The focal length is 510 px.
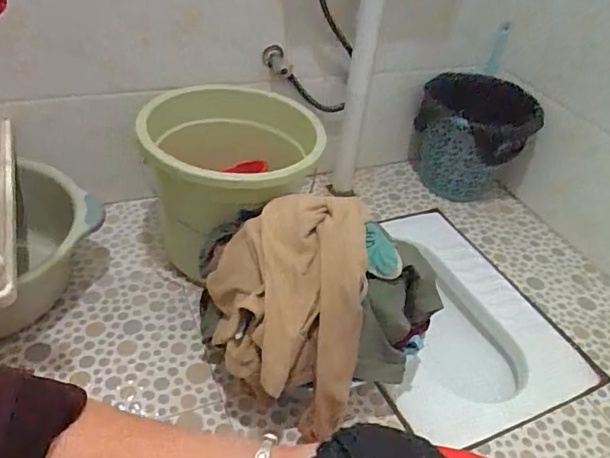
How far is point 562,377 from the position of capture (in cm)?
91.1

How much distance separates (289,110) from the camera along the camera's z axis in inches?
39.90

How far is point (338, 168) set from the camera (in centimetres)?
131.4

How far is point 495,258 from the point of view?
45.15 inches

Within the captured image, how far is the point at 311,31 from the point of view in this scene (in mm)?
1052

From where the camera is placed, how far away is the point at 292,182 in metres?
0.793

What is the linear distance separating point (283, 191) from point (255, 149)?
0.284 m

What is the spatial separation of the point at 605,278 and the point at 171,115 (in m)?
0.982

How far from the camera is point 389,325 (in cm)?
73.3

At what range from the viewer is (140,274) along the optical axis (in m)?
0.986

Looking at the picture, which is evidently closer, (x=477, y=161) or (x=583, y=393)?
(x=583, y=393)

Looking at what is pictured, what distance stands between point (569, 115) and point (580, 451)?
0.735 meters

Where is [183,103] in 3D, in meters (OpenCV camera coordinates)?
(-0.235, -0.241, 0.978)

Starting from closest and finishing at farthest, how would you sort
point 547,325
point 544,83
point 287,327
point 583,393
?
point 287,327, point 583,393, point 547,325, point 544,83

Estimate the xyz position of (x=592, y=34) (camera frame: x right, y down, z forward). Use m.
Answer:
(0.599, -0.405, 1.059)

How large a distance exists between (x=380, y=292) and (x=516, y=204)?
716 millimetres

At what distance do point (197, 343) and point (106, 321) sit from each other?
6.51 inches

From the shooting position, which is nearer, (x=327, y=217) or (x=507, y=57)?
(x=327, y=217)

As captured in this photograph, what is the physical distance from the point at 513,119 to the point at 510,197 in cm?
22.6

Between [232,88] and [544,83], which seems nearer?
[232,88]

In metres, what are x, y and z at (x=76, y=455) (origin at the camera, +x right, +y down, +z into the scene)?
(-0.119, 0.118, 0.264)

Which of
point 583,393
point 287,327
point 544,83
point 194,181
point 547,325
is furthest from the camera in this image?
point 544,83

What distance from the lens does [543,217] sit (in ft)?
4.113
